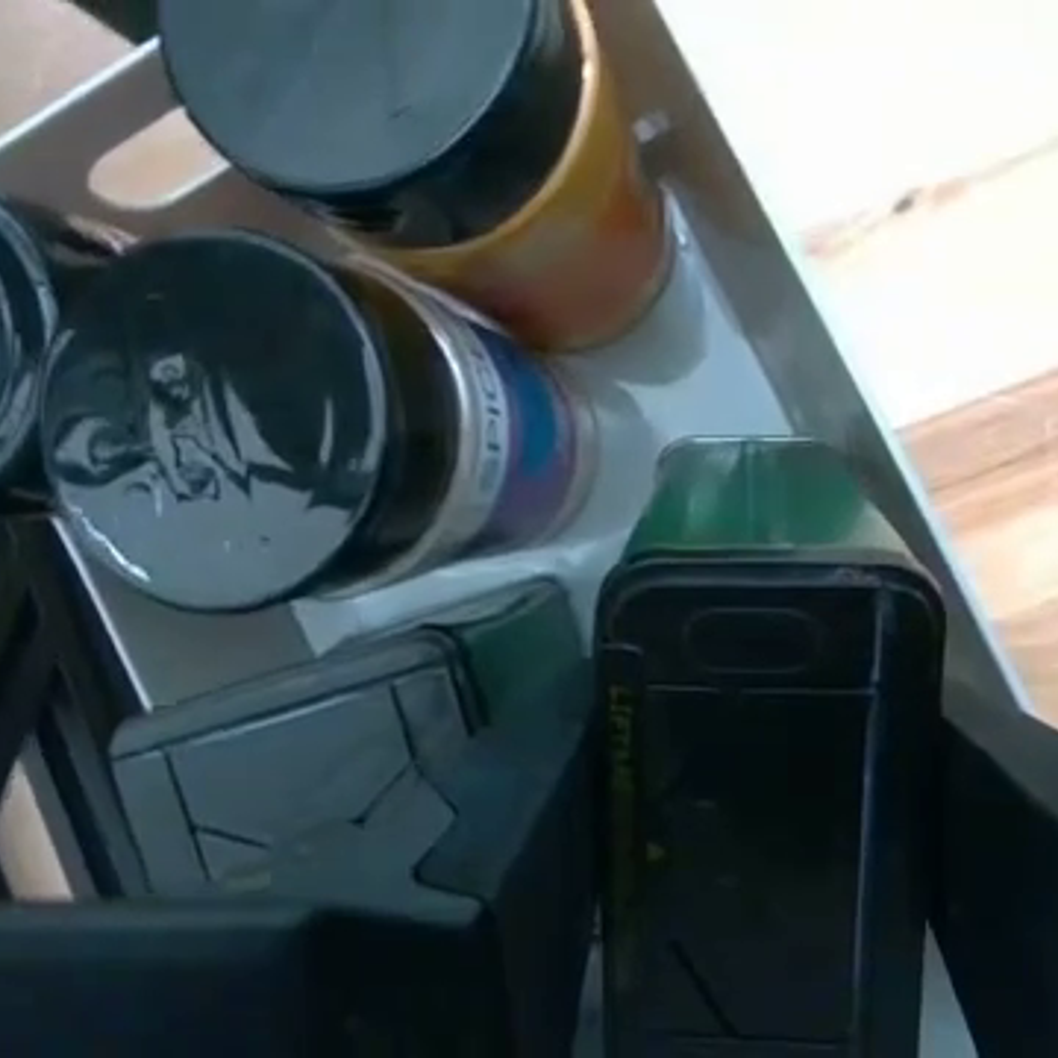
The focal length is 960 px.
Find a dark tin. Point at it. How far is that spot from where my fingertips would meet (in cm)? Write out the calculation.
Where the fingertips would meet: pixel (742, 704), depth ~ 11.0 cm
Dark tin: pixel (389, 104), depth ~ 10.5 cm
Forward = object depth - fingertip depth = 10.5 - 11.0 = -0.5 cm
Right of the fingertips ~ -3.9 cm
Down from the fingertips ~ -6.7 cm
Distance = sqrt(forward**2 + right**2 + down**2) = sqrt((-0.5)**2 + (-3.9)**2 + (-6.7)**2) = 7.8 cm
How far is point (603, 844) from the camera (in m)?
0.089
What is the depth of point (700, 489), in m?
0.106
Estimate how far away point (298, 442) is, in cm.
10.5
